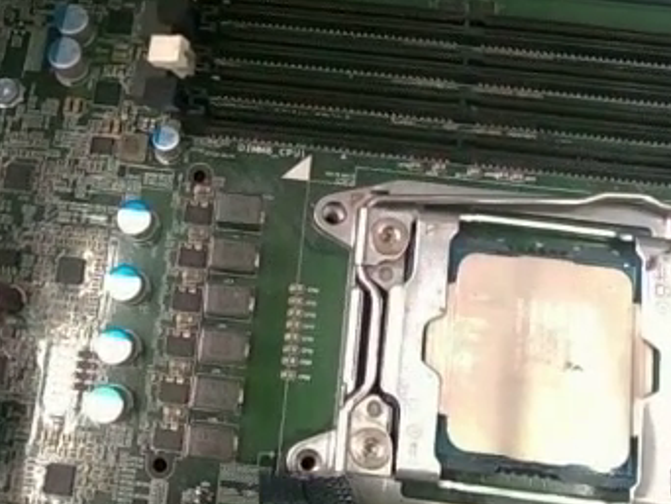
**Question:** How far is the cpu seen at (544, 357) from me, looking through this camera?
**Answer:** Looks like 17.6 cm.

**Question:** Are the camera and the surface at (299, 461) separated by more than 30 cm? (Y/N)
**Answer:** N

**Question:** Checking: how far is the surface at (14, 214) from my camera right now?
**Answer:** I'd estimate 18.0 cm.

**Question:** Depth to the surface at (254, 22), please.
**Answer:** I'd say 19.1 cm.

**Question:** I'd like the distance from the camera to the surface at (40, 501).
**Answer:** About 16.9 cm from the camera.

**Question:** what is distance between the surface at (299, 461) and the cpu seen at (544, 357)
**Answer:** Best guess: 5.8 cm.

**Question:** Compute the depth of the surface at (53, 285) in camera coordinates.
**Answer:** About 17.8 cm.

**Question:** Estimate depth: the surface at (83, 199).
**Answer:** 18.2 cm.

